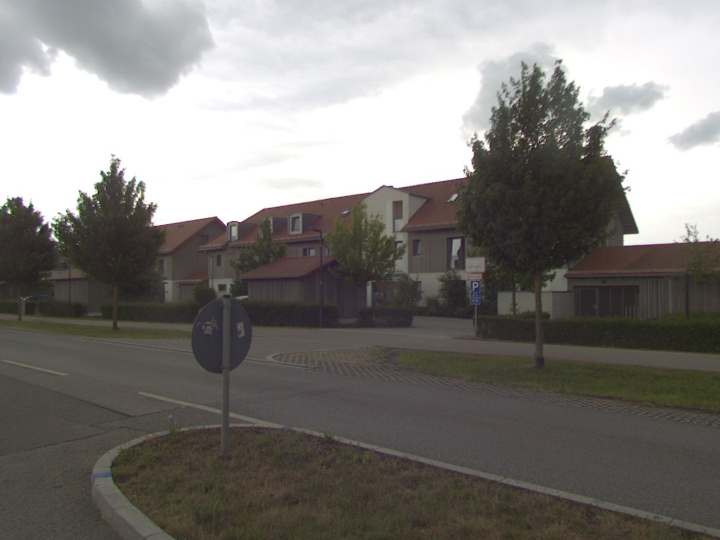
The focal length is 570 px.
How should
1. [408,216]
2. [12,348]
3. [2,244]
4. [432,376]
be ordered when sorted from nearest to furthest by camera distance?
1. [432,376]
2. [12,348]
3. [2,244]
4. [408,216]

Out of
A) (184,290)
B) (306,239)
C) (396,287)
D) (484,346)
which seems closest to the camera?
(484,346)

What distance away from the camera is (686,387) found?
10475 mm

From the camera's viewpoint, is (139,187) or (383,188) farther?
(383,188)

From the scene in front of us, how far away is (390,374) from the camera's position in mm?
11517

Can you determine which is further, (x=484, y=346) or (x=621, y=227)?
(x=484, y=346)

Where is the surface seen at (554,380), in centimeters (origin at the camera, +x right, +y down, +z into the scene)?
(384, 213, 1148)

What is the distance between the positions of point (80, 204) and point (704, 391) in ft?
73.5

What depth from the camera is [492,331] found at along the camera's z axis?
64.3ft

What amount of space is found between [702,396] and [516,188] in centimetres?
512

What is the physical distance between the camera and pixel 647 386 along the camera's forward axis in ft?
35.0

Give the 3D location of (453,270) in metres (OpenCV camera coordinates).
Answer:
(6.31, -0.01, 38.99)

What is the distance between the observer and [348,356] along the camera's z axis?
14.9m

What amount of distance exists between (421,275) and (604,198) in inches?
1132

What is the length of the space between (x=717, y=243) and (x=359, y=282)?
68.1 ft

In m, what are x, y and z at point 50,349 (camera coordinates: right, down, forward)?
(-8.24, 2.05, 14.80)

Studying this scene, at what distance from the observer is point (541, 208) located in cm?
1161

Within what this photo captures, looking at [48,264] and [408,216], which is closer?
[48,264]

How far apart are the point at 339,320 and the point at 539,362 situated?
12037 mm

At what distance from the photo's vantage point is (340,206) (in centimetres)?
5127

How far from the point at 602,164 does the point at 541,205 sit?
4.32ft

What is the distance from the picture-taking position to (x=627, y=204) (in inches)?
453

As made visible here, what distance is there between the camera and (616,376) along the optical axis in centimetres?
1185
